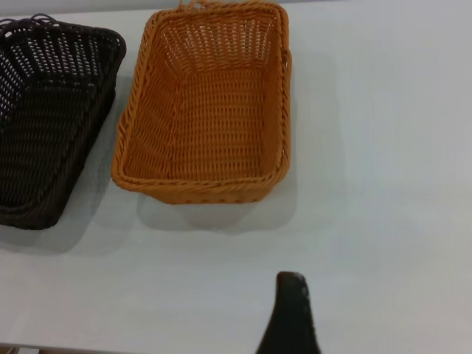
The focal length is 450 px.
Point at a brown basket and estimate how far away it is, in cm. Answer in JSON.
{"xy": [206, 102], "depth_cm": 61.7}
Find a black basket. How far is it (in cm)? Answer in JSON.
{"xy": [52, 111], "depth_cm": 64.4}
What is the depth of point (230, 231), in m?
0.517
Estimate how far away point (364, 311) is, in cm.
45.4
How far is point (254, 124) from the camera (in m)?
0.587
